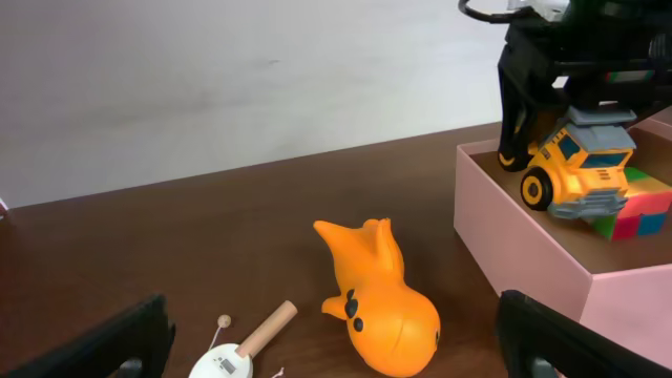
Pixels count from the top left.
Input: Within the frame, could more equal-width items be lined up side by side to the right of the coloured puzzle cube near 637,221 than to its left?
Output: no
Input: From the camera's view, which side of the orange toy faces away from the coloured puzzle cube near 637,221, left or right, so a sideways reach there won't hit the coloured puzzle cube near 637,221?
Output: left
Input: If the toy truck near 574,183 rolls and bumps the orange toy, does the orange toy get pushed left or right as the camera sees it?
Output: left
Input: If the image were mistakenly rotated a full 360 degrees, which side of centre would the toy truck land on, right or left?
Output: right
